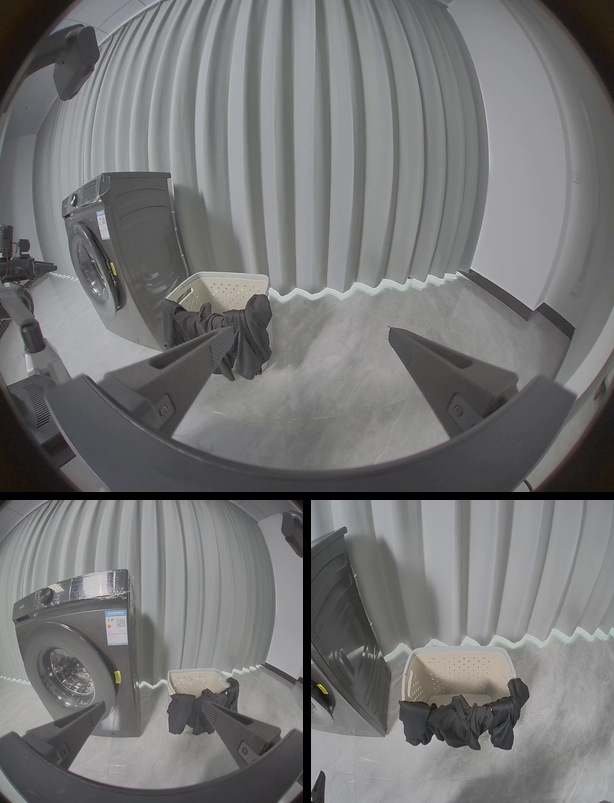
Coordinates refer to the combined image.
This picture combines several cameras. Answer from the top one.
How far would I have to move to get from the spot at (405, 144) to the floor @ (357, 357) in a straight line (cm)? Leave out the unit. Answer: 122.1
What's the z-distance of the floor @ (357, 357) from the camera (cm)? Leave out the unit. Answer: 64.7
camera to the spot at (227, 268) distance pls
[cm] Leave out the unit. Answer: 103.4
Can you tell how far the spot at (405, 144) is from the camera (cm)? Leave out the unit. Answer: 85.5
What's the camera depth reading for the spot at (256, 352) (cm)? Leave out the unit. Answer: 45.3
